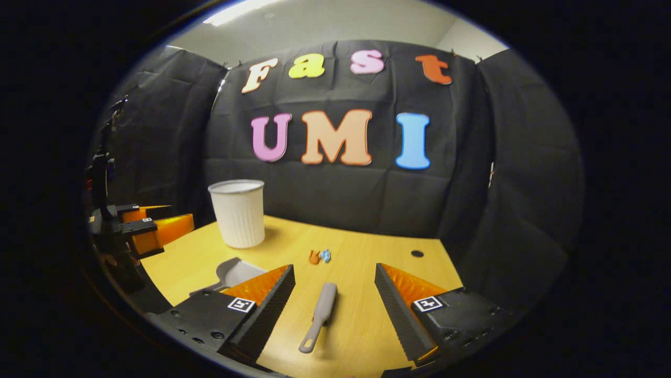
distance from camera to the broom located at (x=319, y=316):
25.2 cm.
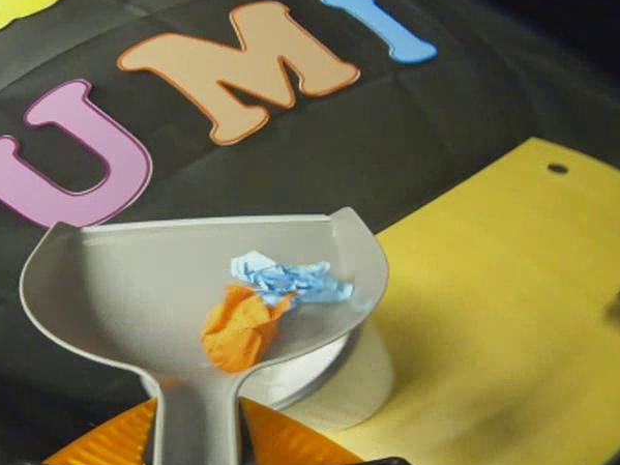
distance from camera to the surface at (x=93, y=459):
5.6 cm.
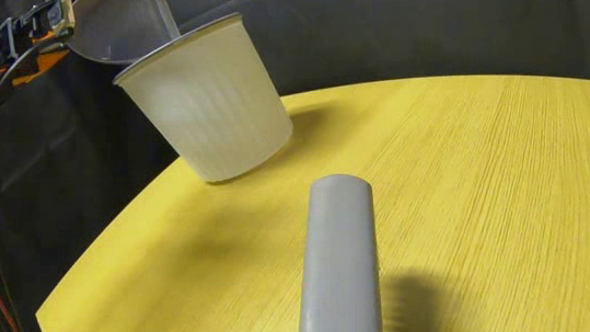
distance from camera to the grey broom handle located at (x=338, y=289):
11.1 cm.
